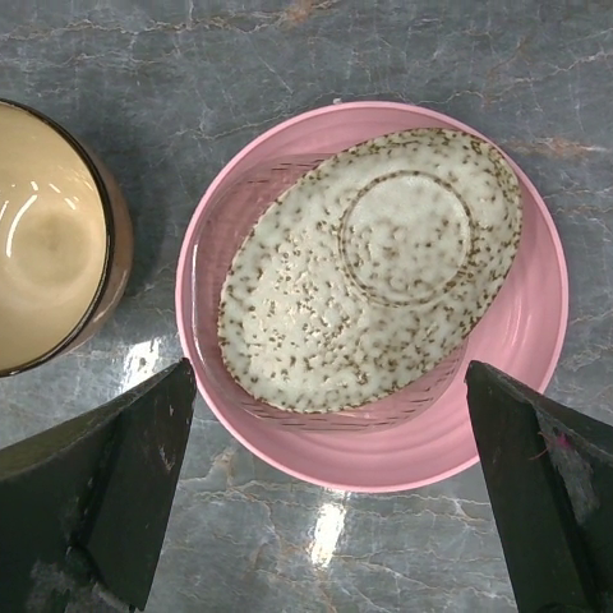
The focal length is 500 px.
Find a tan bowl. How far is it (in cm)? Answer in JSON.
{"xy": [33, 239], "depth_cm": 28.2}
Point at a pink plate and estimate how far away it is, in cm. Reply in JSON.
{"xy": [519, 337], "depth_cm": 26.9}
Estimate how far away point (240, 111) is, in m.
0.282
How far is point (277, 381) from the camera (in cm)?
27.1
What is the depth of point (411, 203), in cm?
24.7
